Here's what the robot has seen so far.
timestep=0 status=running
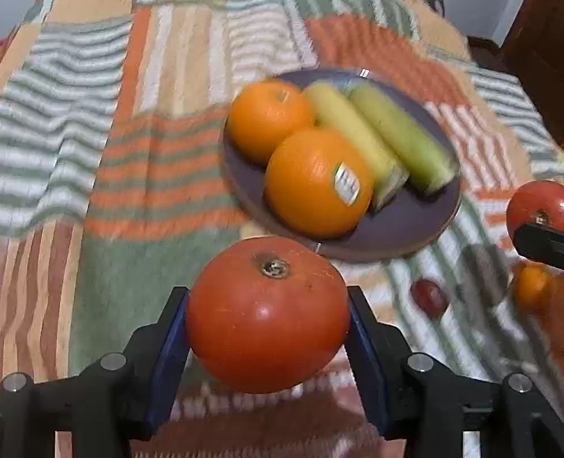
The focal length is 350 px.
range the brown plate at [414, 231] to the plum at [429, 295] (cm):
5
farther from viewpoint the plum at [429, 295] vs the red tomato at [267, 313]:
plum
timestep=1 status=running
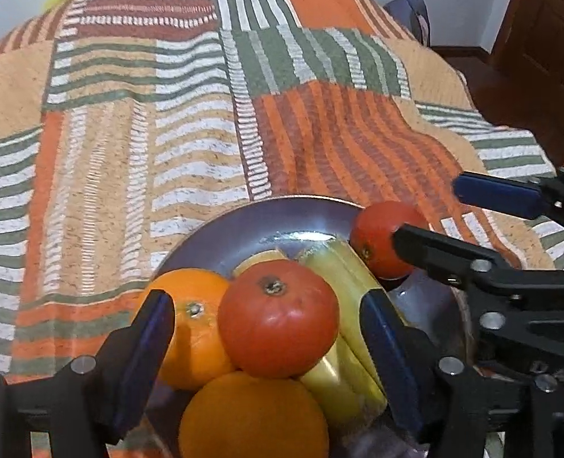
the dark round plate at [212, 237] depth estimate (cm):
22
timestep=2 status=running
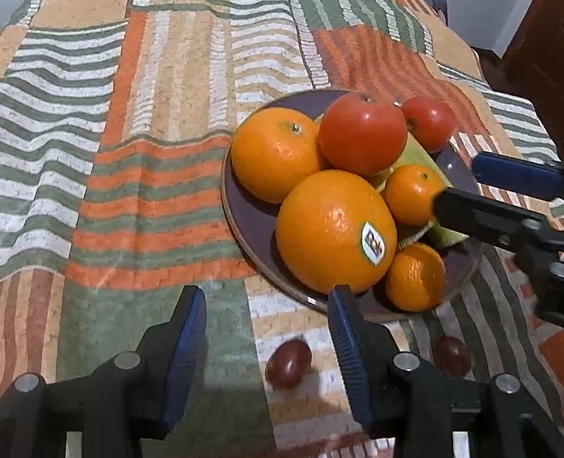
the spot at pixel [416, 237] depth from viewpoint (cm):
20
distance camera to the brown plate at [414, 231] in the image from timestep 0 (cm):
23
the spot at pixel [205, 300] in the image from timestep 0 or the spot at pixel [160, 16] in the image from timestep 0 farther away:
spot at pixel [160, 16] in the image from timestep 0
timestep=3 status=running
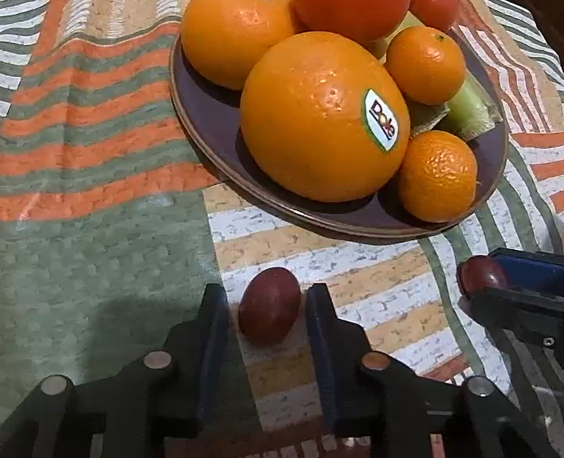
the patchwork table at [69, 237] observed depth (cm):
13
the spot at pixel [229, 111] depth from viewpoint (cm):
15
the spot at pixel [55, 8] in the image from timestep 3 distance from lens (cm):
17
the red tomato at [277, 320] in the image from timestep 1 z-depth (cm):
13
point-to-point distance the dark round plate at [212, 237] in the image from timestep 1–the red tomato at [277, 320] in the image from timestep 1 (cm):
11
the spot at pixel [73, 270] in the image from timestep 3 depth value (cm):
12
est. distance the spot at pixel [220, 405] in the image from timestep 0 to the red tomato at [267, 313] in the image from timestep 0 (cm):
11
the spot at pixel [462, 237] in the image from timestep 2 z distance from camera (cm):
20
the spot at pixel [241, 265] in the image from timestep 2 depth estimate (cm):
20
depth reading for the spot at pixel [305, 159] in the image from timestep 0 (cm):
19
